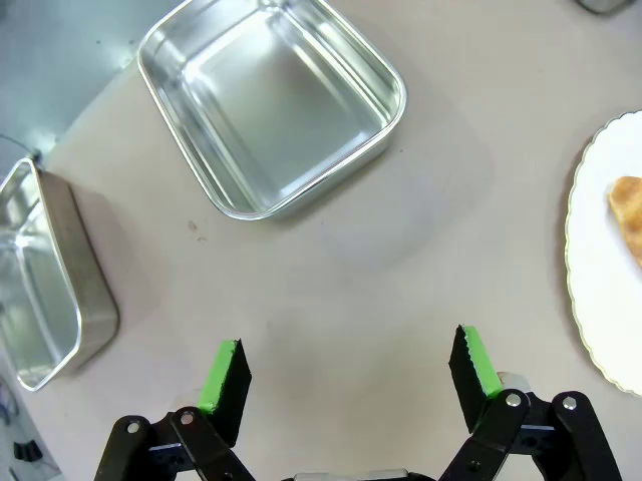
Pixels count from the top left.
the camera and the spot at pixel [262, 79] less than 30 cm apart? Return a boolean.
true
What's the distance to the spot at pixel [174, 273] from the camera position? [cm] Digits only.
25.9
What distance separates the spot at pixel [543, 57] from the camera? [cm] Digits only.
22.1
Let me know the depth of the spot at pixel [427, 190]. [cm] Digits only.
23.1
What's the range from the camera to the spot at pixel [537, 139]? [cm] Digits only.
21.9
